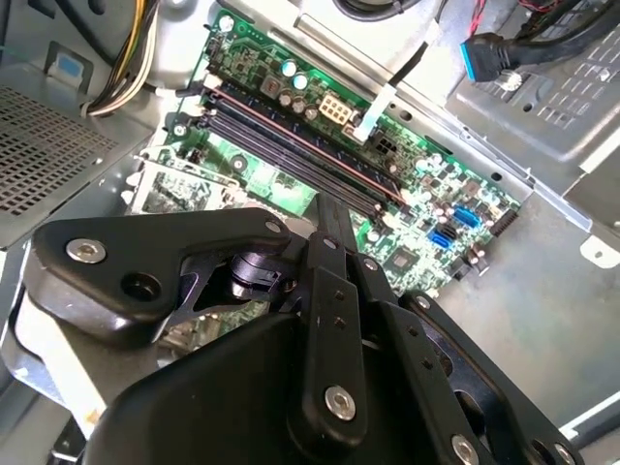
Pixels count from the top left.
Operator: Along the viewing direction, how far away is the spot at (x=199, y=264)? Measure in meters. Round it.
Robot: It's about 0.09 meters away.
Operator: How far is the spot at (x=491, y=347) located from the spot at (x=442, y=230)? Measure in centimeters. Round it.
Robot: Estimated: 9 centimeters.
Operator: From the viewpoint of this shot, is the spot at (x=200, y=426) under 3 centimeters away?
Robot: no
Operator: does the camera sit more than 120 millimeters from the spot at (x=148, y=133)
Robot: yes
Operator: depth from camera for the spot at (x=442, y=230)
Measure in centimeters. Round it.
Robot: It's about 28 centimeters away.
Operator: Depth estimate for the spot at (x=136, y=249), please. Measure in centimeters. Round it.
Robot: It's 8 centimeters away.
